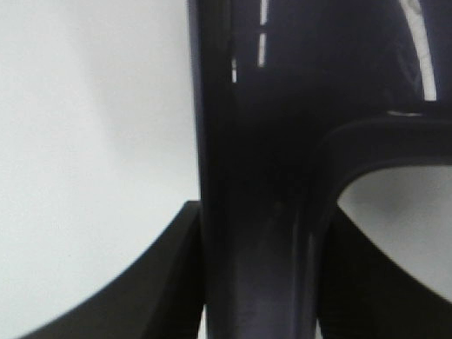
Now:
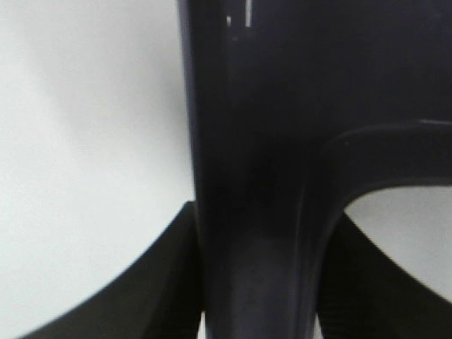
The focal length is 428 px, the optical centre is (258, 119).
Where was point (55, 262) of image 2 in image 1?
[132, 234]
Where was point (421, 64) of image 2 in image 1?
out of view
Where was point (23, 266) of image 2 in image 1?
[96, 237]
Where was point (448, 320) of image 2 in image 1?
on the gripper
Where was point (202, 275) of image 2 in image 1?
on the gripper
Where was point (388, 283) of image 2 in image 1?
on the gripper
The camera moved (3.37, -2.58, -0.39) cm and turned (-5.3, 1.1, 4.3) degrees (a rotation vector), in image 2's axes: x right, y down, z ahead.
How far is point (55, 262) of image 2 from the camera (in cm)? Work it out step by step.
Match in image 1: (132, 234)
Lens distortion: small
Without the rotation = (132, 234) rotated by (5.3, -1.1, -4.3) degrees = (133, 202)
Disparity in x = 133 - 55 = 78 px
Pixels from centre = 133 - 258 = -125 px
Depth = (focal length · move right - pixels from centre · move ahead) / disparity = (428 · 3.37 - (-125) · (-0.39)) / 78 = (1442.36 - 48.75) / 78 = 1393.61 / 78 = 17.9 cm
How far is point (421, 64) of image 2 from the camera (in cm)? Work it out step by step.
Match in image 1: out of view, so can't triangulate
Depth ≈ 11.1 cm
